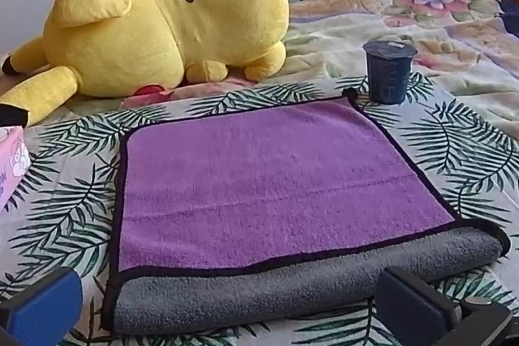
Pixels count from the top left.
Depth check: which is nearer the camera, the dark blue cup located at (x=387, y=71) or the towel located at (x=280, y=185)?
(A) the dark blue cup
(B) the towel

B

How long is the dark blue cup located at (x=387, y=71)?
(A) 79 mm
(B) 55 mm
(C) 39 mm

A

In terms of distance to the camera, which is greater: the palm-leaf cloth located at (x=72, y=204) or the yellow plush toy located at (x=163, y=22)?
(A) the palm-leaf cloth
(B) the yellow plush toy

B

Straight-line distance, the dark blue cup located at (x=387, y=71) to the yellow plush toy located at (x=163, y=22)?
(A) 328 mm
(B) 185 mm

A

